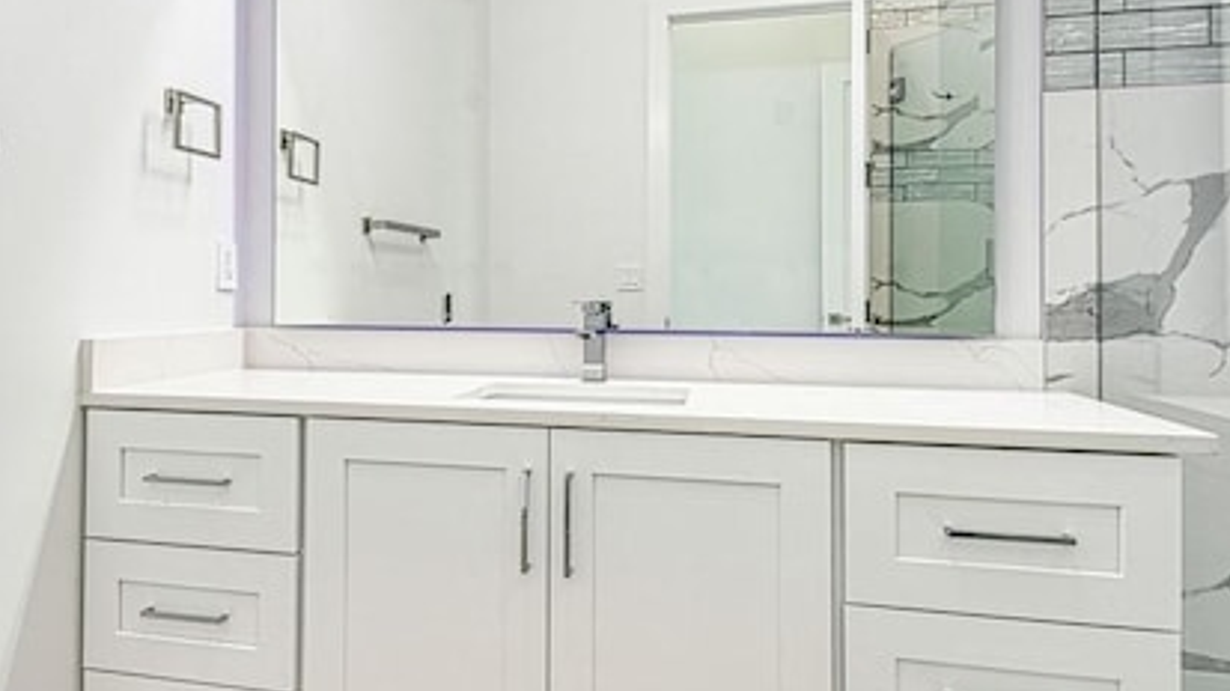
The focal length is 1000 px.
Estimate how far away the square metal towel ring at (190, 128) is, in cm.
203.3
